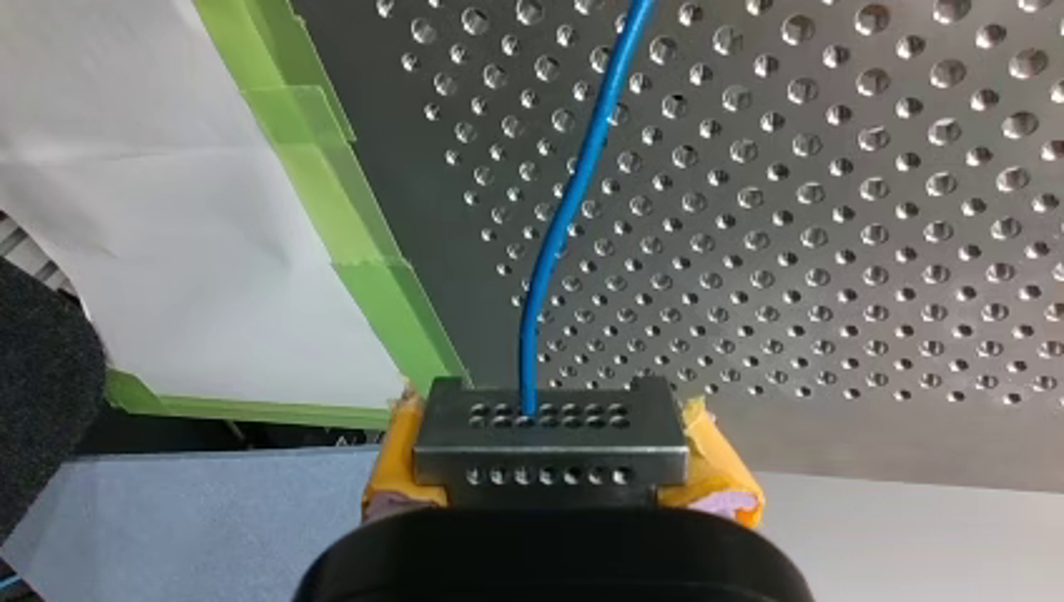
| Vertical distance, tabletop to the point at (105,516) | 7.0 cm |
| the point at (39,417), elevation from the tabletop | 5.3 cm |
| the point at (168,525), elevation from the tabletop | 6.5 cm |
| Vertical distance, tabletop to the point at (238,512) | 5.2 cm |
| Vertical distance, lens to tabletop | 22.1 cm |
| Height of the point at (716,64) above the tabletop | 0.0 cm |
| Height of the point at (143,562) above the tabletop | 8.5 cm |
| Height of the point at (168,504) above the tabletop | 5.7 cm |
